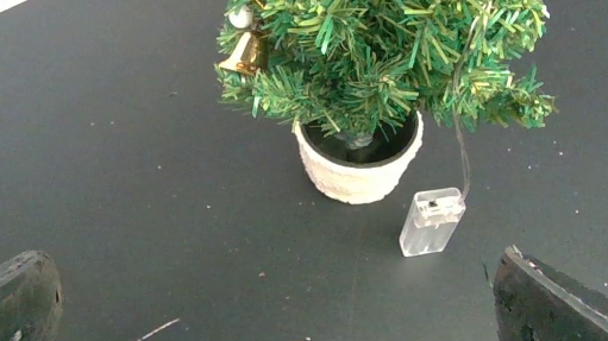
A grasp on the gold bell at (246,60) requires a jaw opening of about 3 cm.
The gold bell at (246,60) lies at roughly 29 cm from the camera.
